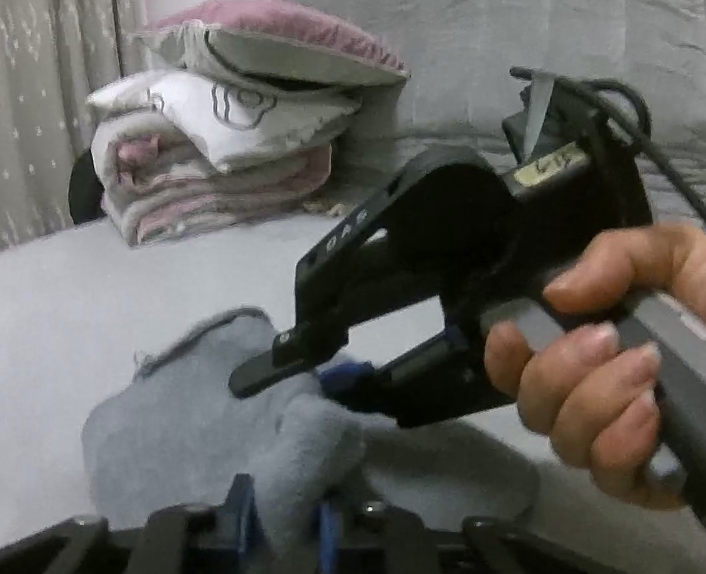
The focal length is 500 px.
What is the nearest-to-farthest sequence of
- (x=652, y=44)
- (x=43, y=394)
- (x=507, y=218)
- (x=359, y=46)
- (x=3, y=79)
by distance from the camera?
(x=507, y=218), (x=43, y=394), (x=652, y=44), (x=359, y=46), (x=3, y=79)

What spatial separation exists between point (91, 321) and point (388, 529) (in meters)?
0.514

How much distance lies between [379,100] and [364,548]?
1.011 meters

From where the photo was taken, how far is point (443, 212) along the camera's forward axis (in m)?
0.177

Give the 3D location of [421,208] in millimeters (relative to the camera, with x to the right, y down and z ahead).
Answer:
(24, -28, 176)

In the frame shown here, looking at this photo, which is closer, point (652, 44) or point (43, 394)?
point (43, 394)

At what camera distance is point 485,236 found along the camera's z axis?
0.183 meters

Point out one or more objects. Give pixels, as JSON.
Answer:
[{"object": "grey garment", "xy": [221, 431]}]

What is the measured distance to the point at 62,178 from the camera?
6.618ft

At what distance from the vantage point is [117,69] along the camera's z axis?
207.1 cm

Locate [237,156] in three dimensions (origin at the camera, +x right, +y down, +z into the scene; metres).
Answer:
(-0.203, -0.243, 0.882)

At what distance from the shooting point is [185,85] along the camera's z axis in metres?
0.954

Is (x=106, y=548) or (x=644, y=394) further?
(x=644, y=394)

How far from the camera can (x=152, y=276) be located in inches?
26.13

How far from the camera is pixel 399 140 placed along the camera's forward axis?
0.975 meters

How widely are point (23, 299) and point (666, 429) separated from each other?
2.577ft

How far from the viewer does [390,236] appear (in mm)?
184

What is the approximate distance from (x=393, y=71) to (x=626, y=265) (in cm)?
88.6
